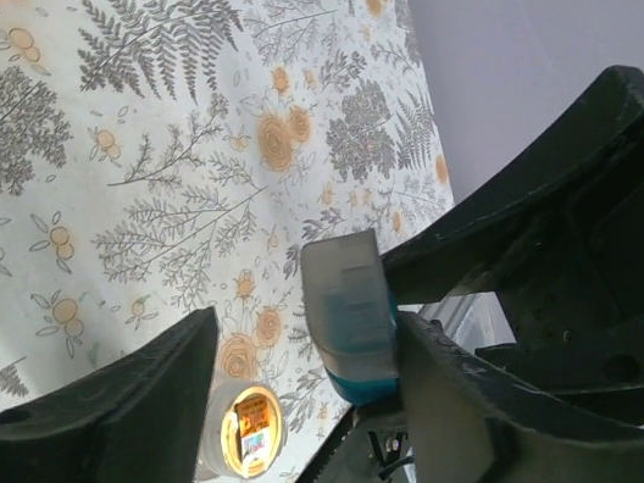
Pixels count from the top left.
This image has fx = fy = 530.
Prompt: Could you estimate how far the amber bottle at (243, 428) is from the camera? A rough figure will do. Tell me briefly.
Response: Estimated at 21 centimetres.

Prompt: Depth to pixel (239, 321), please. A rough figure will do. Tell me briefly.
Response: Roughly 35 centimetres.

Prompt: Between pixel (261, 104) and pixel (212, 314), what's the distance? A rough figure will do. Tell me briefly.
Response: Just about 28 centimetres.

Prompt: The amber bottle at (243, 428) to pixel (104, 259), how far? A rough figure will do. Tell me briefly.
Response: Just about 12 centimetres.

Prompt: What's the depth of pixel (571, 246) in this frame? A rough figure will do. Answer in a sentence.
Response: It's about 18 centimetres away.

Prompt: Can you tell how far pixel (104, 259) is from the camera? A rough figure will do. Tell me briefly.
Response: About 27 centimetres from the camera.

